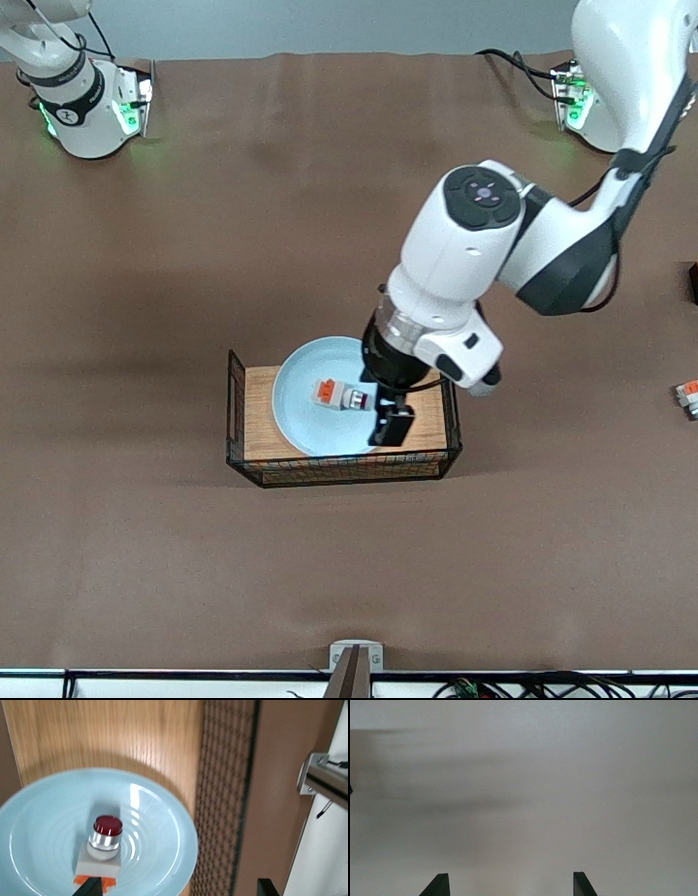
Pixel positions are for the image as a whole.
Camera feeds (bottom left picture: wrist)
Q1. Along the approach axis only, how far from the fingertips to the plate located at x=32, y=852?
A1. approx. 7.9 cm

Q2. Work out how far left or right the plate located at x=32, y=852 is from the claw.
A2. 14.3 cm left

